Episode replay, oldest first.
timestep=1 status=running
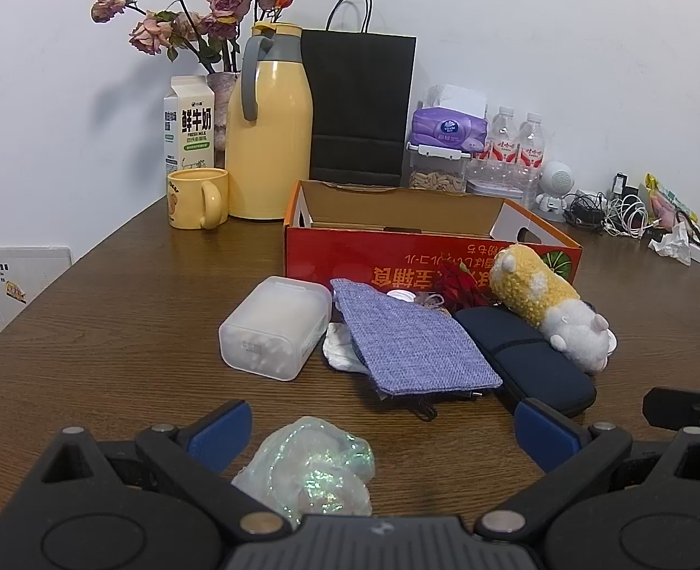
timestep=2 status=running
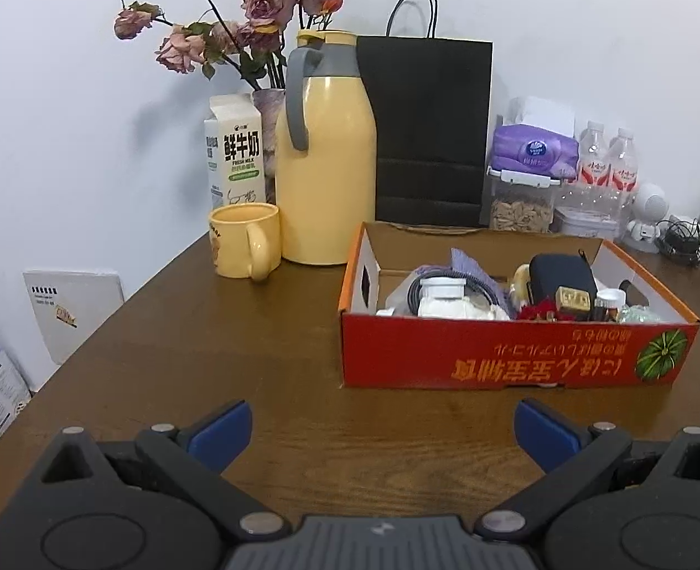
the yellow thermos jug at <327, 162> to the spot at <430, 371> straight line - 11.9 in
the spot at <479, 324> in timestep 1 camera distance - 13.2 in
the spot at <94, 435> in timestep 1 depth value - 8.8 in
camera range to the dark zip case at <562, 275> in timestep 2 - 14.7 in
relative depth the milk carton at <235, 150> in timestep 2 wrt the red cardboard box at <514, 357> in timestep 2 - 11.3 in
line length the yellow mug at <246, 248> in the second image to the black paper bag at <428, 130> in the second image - 13.1 in
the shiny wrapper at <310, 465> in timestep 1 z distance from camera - 6.5 in
